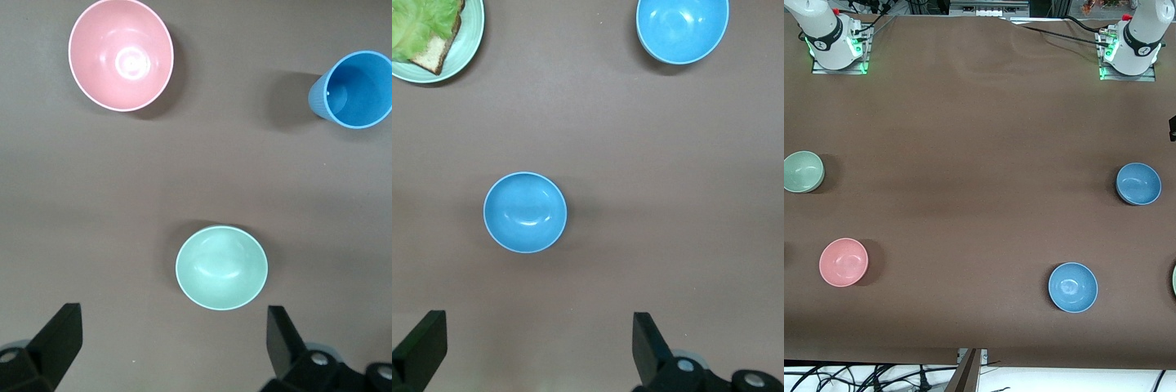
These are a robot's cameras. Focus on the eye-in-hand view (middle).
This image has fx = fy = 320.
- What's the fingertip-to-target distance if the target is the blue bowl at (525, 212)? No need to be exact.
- approx. 39 centimeters
